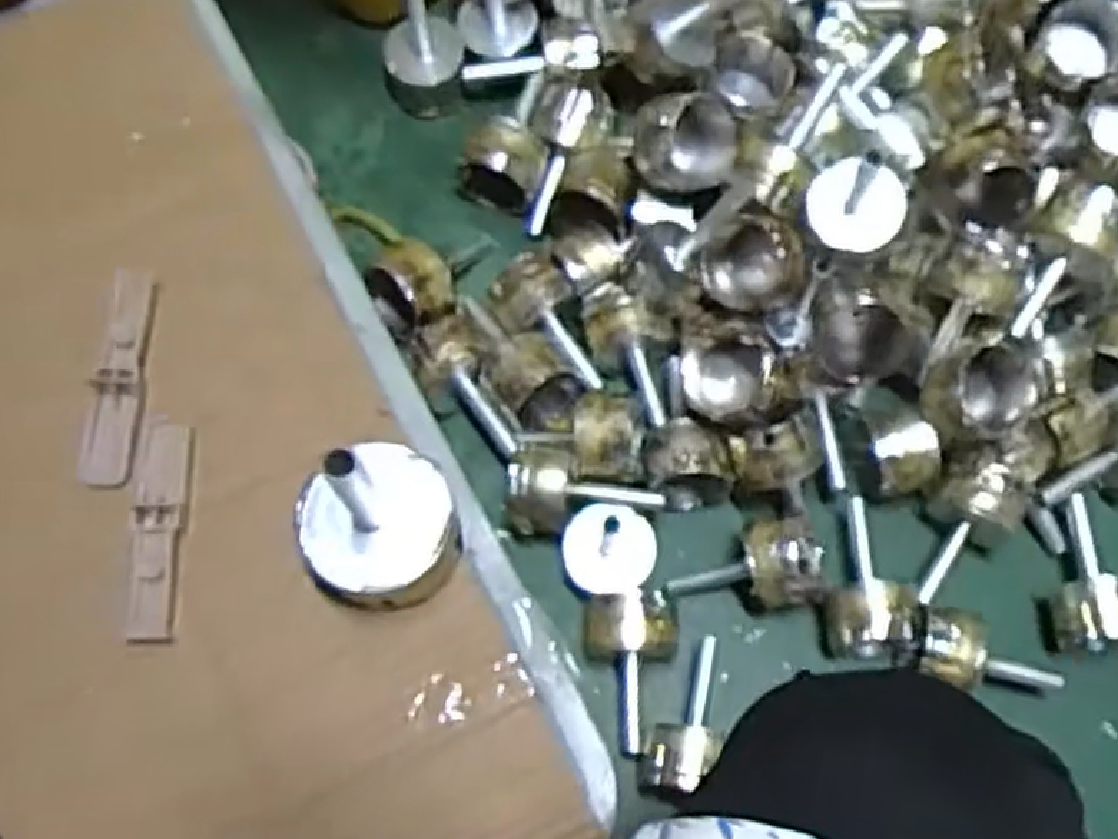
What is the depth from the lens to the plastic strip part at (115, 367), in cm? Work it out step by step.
Opposite edges: (134, 272), (102, 489)
Actual span across the view ~ 9.9 cm
Span in pixels = sqrt((134 - 102)**2 + (489 - 272)**2) = 219 px
Focal length ~ 1080 px
Distance from the camera = focal length * actual span / span in pixels = 1080 * 9.9 / 219 = 48.8 cm
